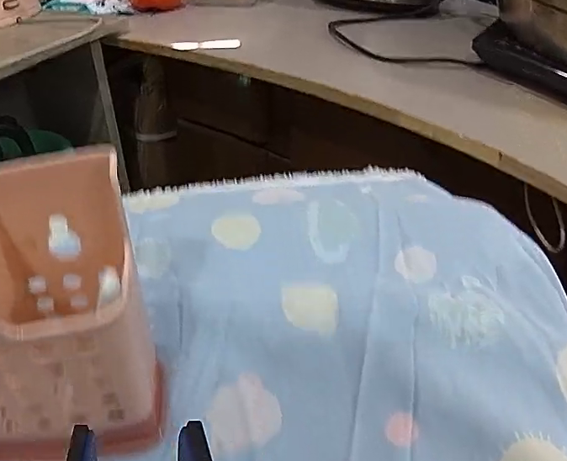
Of the two, the spot at pixel <558, 389> and the spot at pixel <9, 416>, which is closest to the camera? the spot at pixel <9, 416>
The spot at pixel <203, 19> and the spot at pixel <271, 320>: distance? about 630 mm
So which is further, the spot at pixel <462, 171> or the spot at pixel <271, 320>? the spot at pixel <462, 171>
How far is the spot at pixel <203, 19> from me, looking through this camera? about 791 mm
